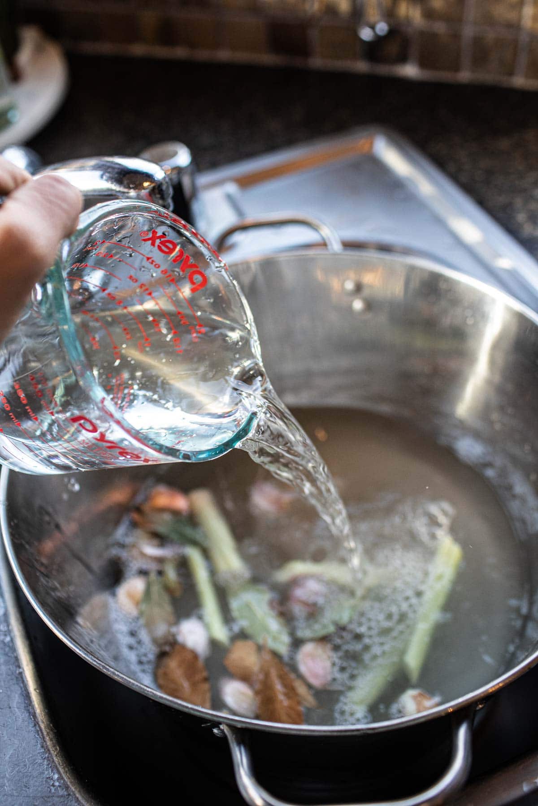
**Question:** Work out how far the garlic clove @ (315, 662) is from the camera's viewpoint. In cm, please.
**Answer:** approx. 69.8 cm

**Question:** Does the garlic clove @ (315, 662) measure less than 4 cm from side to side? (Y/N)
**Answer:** Y

